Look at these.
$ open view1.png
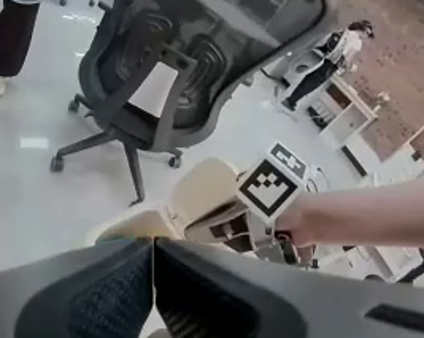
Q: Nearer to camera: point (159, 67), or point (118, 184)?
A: Point (159, 67).
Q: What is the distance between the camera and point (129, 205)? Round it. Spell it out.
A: One hundred centimetres.
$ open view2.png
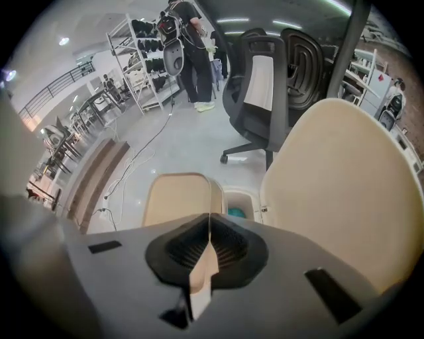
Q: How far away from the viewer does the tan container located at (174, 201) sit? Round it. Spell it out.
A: Thirteen centimetres.
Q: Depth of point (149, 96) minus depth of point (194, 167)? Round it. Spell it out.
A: One hundred fifteen centimetres.
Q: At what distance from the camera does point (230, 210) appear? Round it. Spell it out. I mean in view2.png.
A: Forty-five centimetres.
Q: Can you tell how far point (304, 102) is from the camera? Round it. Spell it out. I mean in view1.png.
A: Three hundred eighty-two centimetres.
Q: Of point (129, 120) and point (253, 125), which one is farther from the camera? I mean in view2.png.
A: Point (129, 120).
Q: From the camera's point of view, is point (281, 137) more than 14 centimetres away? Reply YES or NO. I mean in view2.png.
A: YES.
